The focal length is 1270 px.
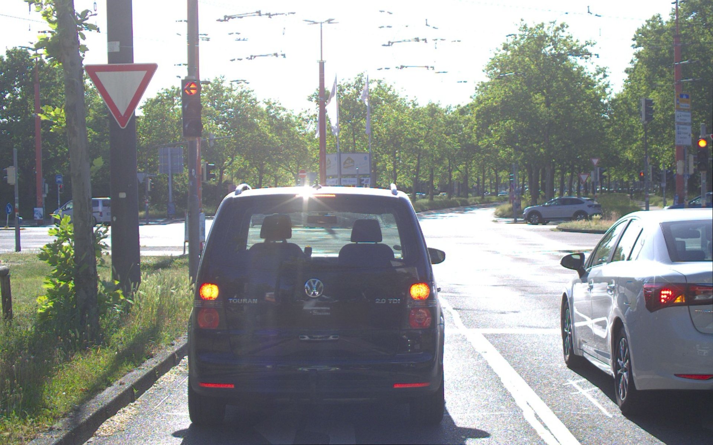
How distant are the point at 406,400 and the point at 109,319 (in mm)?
5684

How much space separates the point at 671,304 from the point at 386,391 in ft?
6.38

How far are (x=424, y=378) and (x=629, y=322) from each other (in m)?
1.98

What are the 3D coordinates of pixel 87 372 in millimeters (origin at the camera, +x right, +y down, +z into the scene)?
(-2073, 1200, 9908)

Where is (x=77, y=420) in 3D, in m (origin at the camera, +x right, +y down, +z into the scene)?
(-1.78, 1.30, 8.18)

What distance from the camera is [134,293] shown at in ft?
45.2

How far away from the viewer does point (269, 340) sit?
26.2ft

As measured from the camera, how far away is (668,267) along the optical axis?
872 cm

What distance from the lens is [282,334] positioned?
7955 millimetres

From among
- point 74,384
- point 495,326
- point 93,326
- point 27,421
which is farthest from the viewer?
point 495,326

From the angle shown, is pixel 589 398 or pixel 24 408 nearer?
pixel 24 408

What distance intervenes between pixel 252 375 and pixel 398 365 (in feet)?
3.03

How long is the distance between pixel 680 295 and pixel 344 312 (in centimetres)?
219

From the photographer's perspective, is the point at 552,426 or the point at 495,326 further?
the point at 495,326

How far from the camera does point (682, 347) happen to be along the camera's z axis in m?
8.22

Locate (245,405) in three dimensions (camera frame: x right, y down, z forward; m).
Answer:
(-0.73, 1.25, 8.54)

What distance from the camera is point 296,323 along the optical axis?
8.07 metres

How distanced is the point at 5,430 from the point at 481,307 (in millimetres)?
11701

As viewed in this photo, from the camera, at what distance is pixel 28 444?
7.34 m

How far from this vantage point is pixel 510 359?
1234 centimetres

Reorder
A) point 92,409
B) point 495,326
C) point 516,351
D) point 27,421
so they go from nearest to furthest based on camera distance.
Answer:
point 27,421
point 92,409
point 516,351
point 495,326

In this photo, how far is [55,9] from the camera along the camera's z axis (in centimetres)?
1230

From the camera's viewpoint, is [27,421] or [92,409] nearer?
[27,421]
